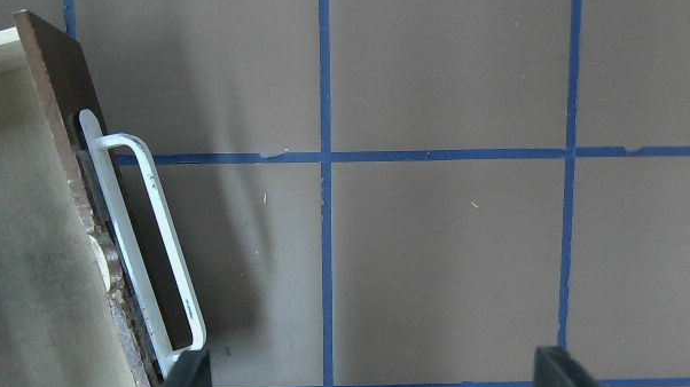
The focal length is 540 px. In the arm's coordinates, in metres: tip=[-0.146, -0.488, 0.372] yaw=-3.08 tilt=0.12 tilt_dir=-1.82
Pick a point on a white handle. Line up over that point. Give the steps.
White handle: at (100, 143)
Where the gripper would land: (339, 238)
Gap right in the image ≈ -0.161 m
Gap up in the image ≈ 0.081 m
Image right, in the arm's axes = (cos(yaw), sin(yaw)) = (cos(-3.08), sin(-3.08)) = (-0.998, -0.062)
Image up, in the arm's axes = (-sin(yaw), cos(yaw)) = (0.062, -0.998)
Move = gap right * image right + gap up * image up = -0.161 * (-0.998, -0.062) + 0.081 * (0.062, -0.998) = (0.166, -0.071) m
Target = tip + move = (-0.146, -0.488) + (0.166, -0.071) = (0.020, -0.559) m
Distance to move = sqrt(0.166^2 + (-0.071)^2) = 0.181 m
Lined up to begin with (within 0.02 m)? 0.181 >= 0.02, so no
